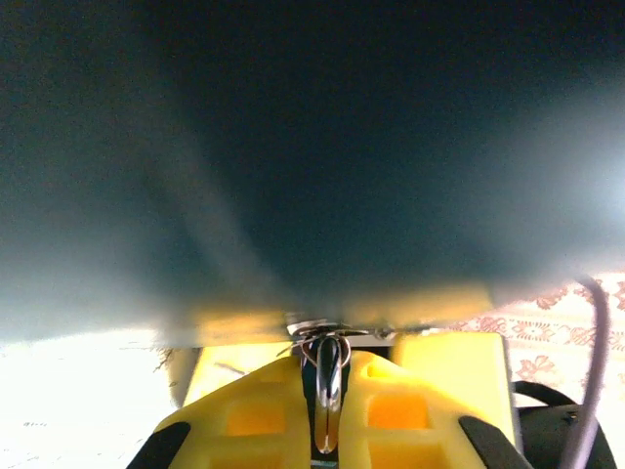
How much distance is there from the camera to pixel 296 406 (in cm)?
6.8

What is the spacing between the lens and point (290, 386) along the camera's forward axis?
0.246 feet

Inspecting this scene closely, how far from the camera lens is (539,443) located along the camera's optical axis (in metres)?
0.193

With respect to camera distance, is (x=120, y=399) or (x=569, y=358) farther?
(x=569, y=358)

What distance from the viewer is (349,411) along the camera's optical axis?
6.6 cm

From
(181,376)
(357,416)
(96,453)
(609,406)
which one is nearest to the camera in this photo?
(357,416)

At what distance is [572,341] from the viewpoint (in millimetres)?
604

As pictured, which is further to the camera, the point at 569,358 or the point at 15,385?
the point at 569,358

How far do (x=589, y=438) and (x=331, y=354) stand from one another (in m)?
0.184

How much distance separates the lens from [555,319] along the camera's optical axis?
61.4 centimetres

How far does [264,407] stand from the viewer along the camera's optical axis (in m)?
0.071

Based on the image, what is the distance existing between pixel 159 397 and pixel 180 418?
0.314 ft

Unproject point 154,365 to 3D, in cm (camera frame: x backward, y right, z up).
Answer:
(-14.3, -6.1, -4.9)

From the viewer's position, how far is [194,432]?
6.0 centimetres

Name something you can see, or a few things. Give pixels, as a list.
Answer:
- thin wire ring (348, 353)

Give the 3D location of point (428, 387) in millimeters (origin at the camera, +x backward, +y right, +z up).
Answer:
(-73, 22, -29)

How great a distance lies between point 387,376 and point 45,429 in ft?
0.308
